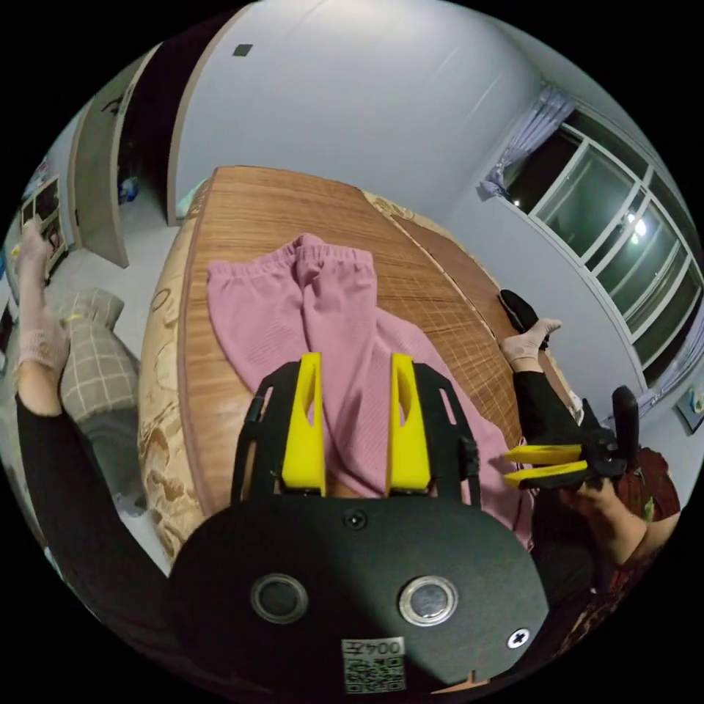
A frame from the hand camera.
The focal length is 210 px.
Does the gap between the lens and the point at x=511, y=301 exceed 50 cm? Yes.
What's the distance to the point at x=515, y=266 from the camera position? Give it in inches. 61.4 in.
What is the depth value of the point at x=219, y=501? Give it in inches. 5.7 in.
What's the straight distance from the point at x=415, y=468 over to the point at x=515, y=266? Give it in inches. 93.0 in.
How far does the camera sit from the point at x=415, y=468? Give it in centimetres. 6.5 cm.
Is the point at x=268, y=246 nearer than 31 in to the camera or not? Yes.
